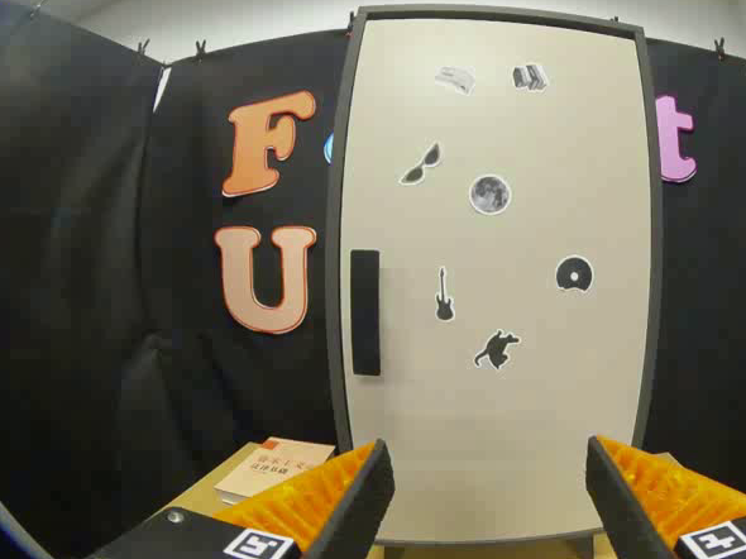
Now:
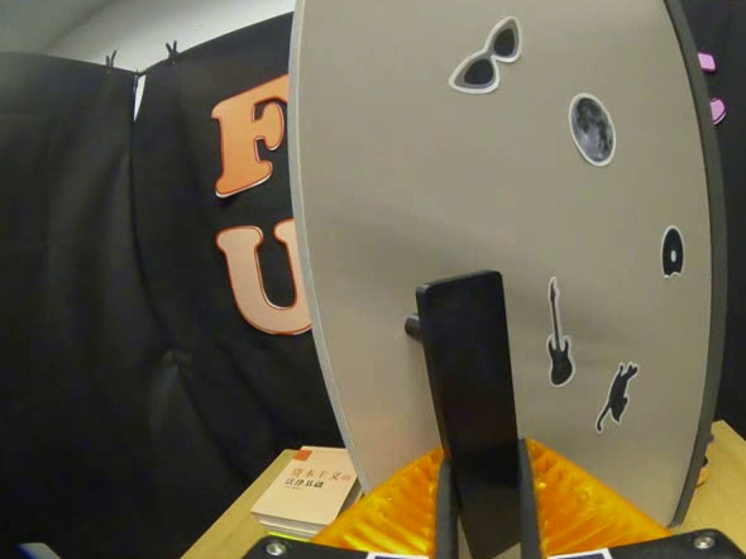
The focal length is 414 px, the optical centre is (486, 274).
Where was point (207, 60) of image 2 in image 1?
[231, 64]
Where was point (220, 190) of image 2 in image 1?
[226, 190]
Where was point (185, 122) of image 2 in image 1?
[202, 120]
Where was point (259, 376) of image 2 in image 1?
[233, 369]
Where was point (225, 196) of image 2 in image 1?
[230, 196]
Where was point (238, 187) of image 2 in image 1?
[243, 190]
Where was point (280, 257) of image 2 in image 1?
[273, 260]
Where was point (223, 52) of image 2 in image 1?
[246, 60]
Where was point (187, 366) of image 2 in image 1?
[167, 348]
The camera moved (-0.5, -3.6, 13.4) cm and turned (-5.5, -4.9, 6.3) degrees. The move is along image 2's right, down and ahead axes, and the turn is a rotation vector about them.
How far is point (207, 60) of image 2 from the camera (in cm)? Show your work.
Match in image 1: (231, 64)
Lens distortion: too large to triangulate
Depth ~ 73.8 cm
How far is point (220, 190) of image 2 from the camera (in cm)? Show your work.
Match in image 1: (226, 190)
Lens distortion: too large to triangulate
Depth ~ 80.2 cm
